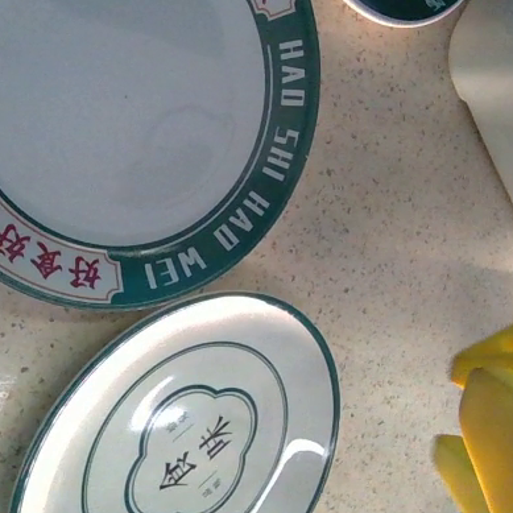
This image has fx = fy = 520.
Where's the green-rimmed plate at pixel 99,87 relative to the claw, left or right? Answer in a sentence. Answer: Measured against the claw, the green-rimmed plate at pixel 99,87 lies left.
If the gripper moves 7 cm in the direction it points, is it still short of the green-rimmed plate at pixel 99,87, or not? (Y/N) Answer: Y
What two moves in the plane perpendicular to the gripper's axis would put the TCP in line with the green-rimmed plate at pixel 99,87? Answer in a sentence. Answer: In the gripper's own frame, pointing the fingers straight at the green-rimmed plate at pixel 99,87 calls for a shift of 4.2 cm left and 2.3 cm up.
